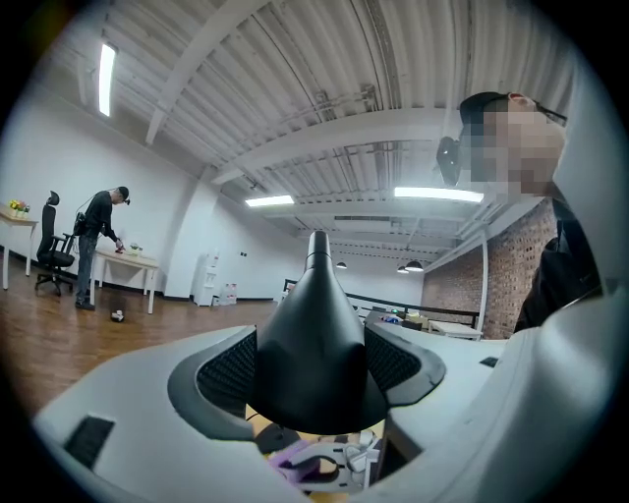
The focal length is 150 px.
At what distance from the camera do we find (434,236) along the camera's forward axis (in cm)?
340.7

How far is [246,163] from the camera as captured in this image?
204.4cm

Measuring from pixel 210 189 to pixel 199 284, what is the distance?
6.617ft

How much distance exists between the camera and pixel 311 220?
178.26 inches

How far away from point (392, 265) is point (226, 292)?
5.484 meters

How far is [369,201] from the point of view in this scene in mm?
2939

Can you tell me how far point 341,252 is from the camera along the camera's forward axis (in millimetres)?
5867

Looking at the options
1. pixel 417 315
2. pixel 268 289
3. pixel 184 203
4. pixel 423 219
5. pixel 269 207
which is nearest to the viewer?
pixel 417 315

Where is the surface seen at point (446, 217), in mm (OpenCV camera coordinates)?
(2558, -627, 2244)

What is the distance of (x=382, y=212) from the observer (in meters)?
2.788

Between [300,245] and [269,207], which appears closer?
[269,207]

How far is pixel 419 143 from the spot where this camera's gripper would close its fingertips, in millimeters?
2324

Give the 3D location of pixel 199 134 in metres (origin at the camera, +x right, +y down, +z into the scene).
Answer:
(-1.912, -1.956, 1.731)

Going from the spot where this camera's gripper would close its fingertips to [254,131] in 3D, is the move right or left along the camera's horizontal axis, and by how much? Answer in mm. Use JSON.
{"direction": "left", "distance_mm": 866}

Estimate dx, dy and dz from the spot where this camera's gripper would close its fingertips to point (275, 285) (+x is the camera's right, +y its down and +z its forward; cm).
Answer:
(-128.2, 114.9, 480.6)

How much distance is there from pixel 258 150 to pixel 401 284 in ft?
18.993

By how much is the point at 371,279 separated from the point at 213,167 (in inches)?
230.94

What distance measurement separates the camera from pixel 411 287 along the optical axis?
15.792ft

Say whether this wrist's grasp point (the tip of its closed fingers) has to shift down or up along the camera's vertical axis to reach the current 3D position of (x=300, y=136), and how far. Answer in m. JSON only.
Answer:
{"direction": "up", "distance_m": 1.500}

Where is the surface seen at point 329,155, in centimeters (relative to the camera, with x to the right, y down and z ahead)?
(25.5, -144.5, 203.5)

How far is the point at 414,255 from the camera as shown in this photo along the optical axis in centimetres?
479.1

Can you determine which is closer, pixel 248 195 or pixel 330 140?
pixel 330 140

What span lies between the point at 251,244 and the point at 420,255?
568.1 cm

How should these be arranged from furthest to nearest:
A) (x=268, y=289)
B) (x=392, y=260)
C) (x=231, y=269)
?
(x=392, y=260)
(x=268, y=289)
(x=231, y=269)

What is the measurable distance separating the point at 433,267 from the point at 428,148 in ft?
15.810

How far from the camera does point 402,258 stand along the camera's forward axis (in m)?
5.090

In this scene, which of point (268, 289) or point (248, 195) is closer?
point (248, 195)
